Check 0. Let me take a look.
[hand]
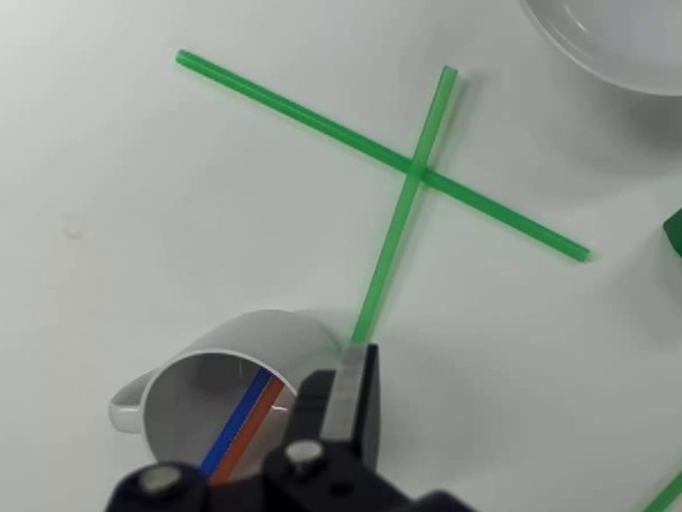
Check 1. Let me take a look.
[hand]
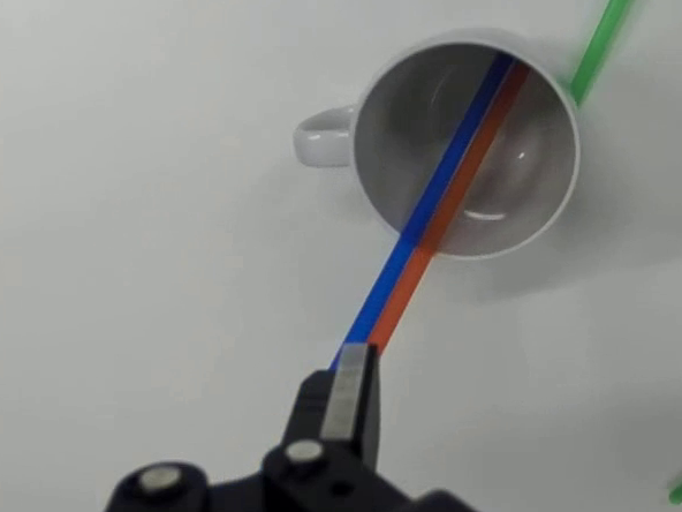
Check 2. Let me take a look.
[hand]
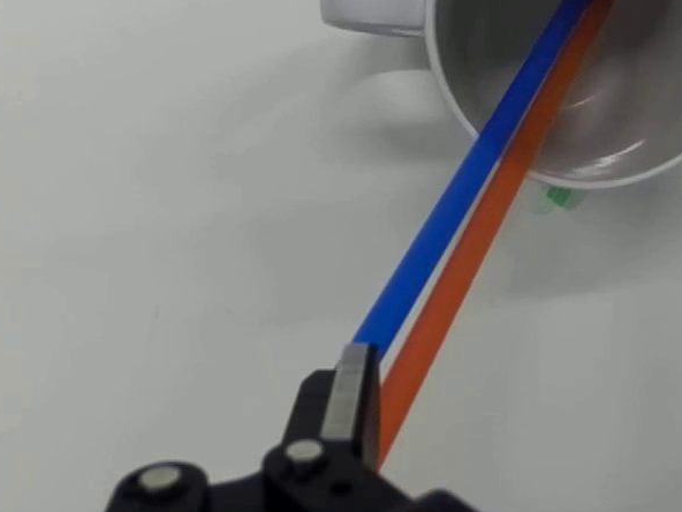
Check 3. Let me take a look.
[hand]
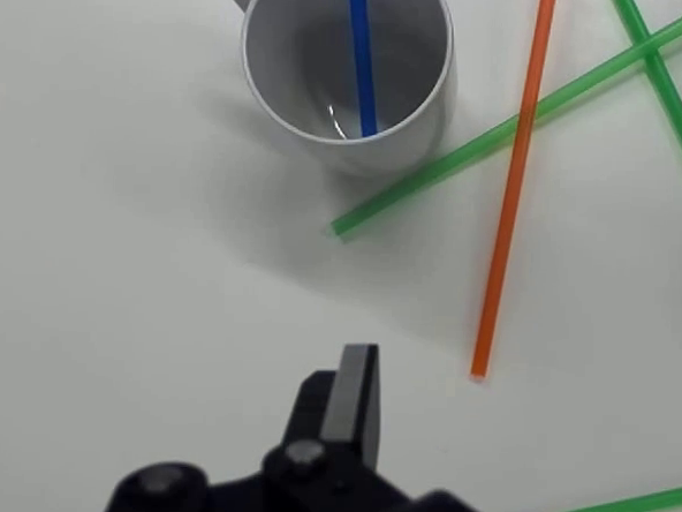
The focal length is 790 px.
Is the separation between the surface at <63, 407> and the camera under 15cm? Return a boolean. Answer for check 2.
False

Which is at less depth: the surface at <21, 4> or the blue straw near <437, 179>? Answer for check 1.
The blue straw near <437, 179>.

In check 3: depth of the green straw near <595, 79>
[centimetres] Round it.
Approximately 41cm.

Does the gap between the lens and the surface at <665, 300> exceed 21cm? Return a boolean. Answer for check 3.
True

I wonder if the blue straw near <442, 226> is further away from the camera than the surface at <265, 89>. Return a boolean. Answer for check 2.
False

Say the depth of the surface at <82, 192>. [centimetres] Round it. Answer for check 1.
About 48cm from the camera.

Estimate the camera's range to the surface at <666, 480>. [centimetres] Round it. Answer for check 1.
About 44cm from the camera.

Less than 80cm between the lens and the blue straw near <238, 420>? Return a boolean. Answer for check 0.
True

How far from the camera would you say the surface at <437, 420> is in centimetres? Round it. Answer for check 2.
Somewhere near 34cm.

